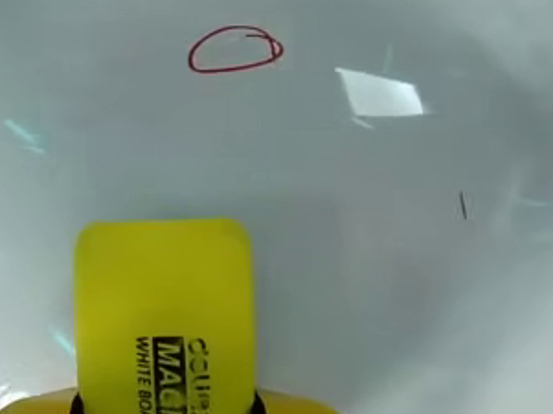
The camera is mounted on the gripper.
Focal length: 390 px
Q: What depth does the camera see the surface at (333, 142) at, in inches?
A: 6.0 in
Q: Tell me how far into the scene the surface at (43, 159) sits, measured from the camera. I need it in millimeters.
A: 126 mm
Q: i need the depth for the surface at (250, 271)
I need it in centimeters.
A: 9.6 cm
